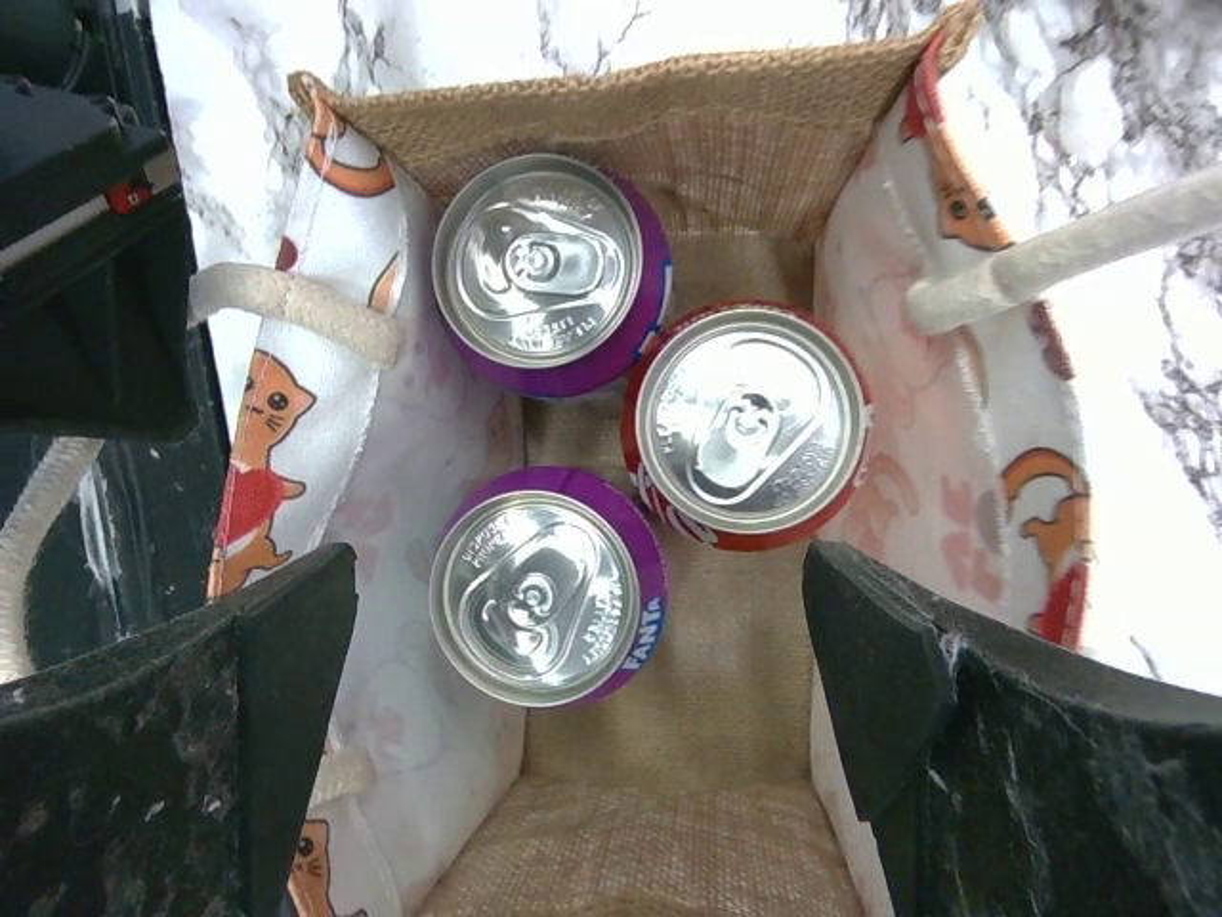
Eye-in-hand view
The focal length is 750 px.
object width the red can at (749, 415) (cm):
5.9
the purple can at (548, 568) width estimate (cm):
5.9
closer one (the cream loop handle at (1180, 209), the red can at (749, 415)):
cream loop handle
